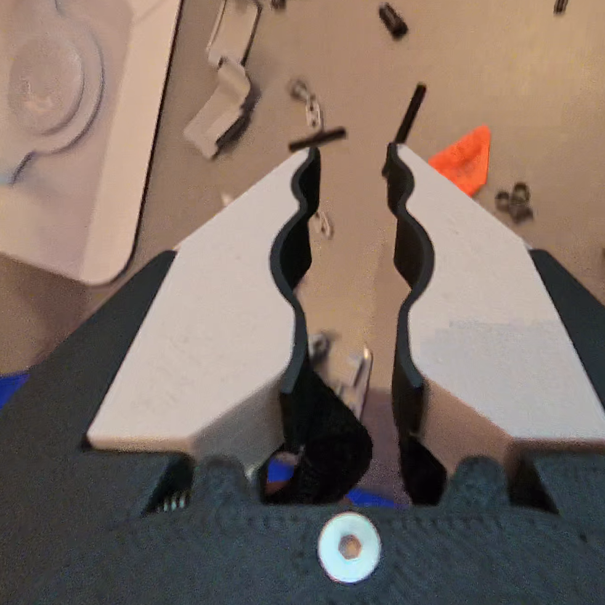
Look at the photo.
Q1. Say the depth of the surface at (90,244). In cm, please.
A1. About 31.3 cm.

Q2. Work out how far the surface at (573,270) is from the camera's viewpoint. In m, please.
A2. About 0.201 m.

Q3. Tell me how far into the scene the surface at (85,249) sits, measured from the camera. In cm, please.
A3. About 31.5 cm.

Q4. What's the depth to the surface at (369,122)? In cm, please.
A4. About 22.8 cm.

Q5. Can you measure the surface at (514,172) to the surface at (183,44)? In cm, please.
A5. About 19.6 cm.

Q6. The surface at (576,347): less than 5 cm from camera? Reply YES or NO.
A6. NO.

